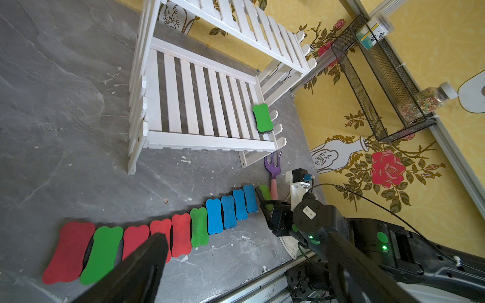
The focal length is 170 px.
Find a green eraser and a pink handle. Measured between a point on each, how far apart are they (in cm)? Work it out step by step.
Green eraser: pixel (265, 125), depth ≈ 40.9 cm
Pink handle: pixel (273, 191), depth ≈ 53.6 cm
Difference in the image plane ≈ 18.4 cm
Depth difference = 53.6 - 40.9 = 12.7 cm
Total distance = sqrt(difference in the image plane^2 + depth difference^2) = sqrt(18.4^2 + 12.7^2) = 22.4 cm
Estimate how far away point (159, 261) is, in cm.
9.3
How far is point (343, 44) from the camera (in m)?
0.75
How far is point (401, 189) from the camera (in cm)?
59.4
